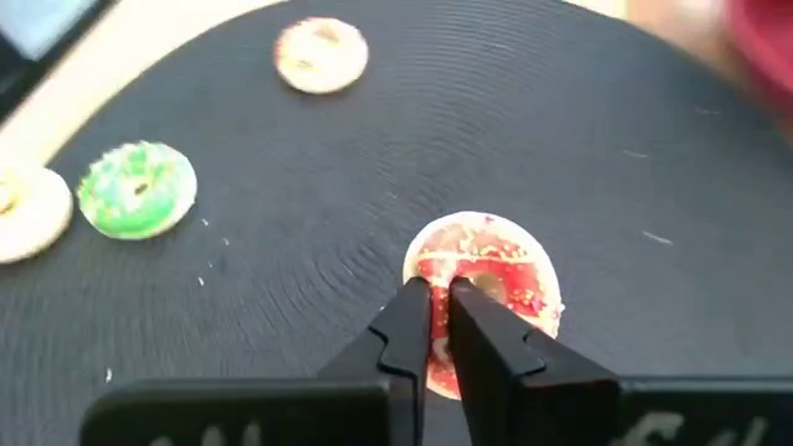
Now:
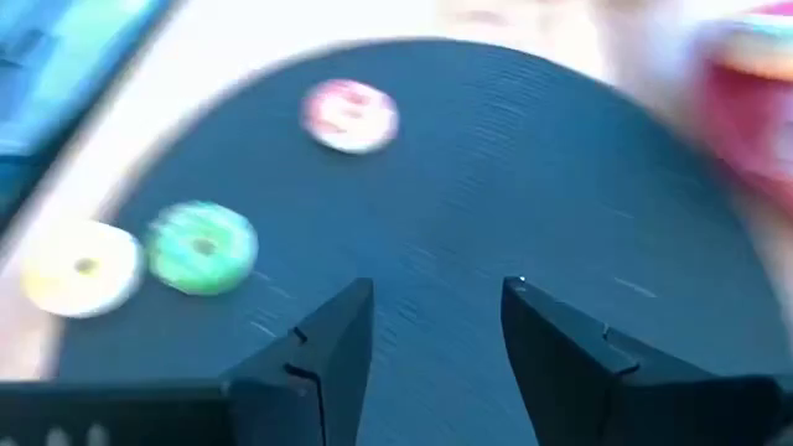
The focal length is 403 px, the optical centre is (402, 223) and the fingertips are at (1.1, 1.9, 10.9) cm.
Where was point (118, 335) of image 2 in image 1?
[37, 284]
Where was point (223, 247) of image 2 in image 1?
[155, 186]
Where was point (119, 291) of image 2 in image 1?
[38, 234]
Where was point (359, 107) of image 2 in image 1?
[331, 42]
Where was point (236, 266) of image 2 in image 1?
[169, 207]
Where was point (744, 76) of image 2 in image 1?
out of view
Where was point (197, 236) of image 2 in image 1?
[127, 173]
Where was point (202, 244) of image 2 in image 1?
[132, 183]
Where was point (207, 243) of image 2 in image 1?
[137, 182]
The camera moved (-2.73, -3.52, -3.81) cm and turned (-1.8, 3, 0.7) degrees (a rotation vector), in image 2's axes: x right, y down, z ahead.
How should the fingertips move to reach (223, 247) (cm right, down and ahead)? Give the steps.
Same point in image 1: (155, 186)
Lens distortion: small
Without the rotation = (155, 186) rotated by (1.8, -3, -0.7) degrees = (124, 175)
Disparity in x = 124 - 223 = -99 px
Pixels from centre = 124 - 402 = -278 px
Depth = (focal length * move right - pixels from centre * move ahead) / disparity = (403 * (-2.73) - (-278) * (-3.81)) / (-99) = (-1100.19 - 1059.18) / (-99) = -2159.37 / (-99) = 21.8 cm
Right of the camera = (x - centre x) * depth / focal length = (223 - 402) * 21.8 / 403 = -9.7 cm
Down from the camera = (y - centre y) * depth / focal length = (247 - 223) * 21.8 / 403 = 1.3 cm
Offset = (right, down, depth) - fingertips = (-9.7, 1.3, 21.8) - (1.1, 1.9, 10.9) = (-10.8, -0.6, 10.9) cm
Would closing now pinch that exact spot? no
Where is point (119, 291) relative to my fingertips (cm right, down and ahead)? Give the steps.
Same point in image 1: (38, 234)
Lens distortion: small
Without the rotation = (38, 234) rotated by (1.8, -3, -0.7) degrees = (-2, 226)
Disparity in x = -2 - 119 = -121 px
Pixels from centre = -2 - 402 = -404 px
Depth = (focal length * move right - pixels from centre * move ahead) / disparity = (403 * (-2.73) - (-404) * (-3.81)) / (-121) = (-1100.19 - 1539.24) / (-121) = -2639.43 / (-121) = 21.8 cm
Right of the camera: about -15.5 cm
Down from the camera: about 3.7 cm
Offset = (right, down, depth) - fingertips = (-15.5, 3.7, 21.8) - (1.1, 1.9, 10.9) = (-16.6, 1.8, 10.9) cm
Would closing now pinch that exact spot? no
